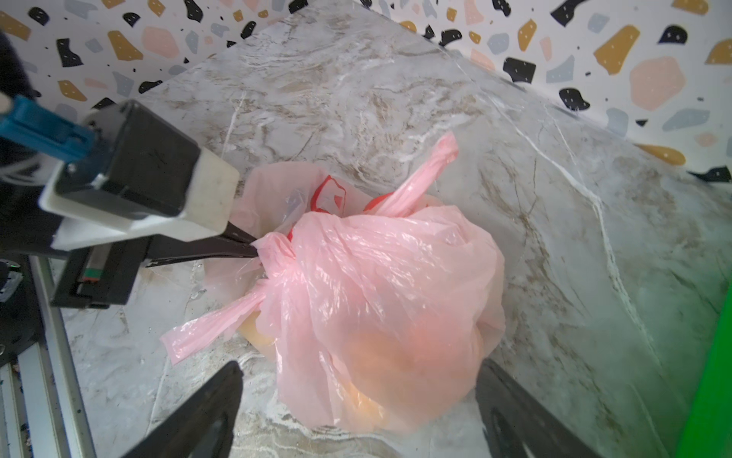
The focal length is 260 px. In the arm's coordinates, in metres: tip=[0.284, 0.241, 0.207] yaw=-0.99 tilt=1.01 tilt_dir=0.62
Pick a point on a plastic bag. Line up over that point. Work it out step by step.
Plastic bag: pixel (374, 299)
Going straight down, the gripper lands at: (371, 385)
Gap right in the picture ~ 0.008 m
Gap up in the picture ~ 0.043 m
Picture right, in the arm's axes = (cos(yaw), sin(yaw)) = (cos(-0.99), sin(-0.99)) = (0.549, -0.836)
Picture up, in the arm's axes = (-sin(yaw), cos(yaw)) = (0.836, 0.549)
Move = gap right * picture right + gap up * picture up = 0.008 * (0.549, -0.836) + 0.043 * (0.836, 0.549) = (0.040, 0.017) m
New position = tip + move = (0.284, 0.241) + (0.040, 0.017) = (0.324, 0.258) m
Length of the move = sqrt(0.040**2 + 0.017**2) = 0.043 m
Already lined up (within 0.02 m)? 0.043 >= 0.02, so no
